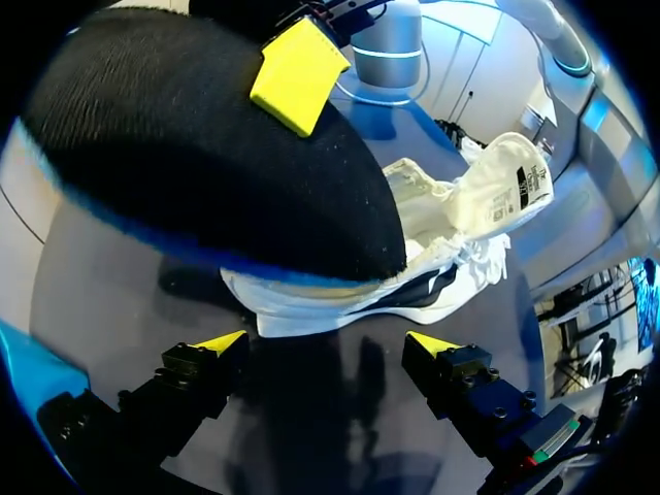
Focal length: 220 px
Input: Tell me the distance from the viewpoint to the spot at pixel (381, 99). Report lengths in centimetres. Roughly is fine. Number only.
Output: 44
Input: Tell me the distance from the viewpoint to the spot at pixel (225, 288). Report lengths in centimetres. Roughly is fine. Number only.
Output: 19
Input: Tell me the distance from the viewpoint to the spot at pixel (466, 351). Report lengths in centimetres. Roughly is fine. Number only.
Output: 7
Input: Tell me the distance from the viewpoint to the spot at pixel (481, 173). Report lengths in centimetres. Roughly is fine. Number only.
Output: 12
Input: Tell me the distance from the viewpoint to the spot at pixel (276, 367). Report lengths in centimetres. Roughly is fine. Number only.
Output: 17
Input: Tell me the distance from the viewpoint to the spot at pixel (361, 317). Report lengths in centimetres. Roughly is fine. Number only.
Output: 20
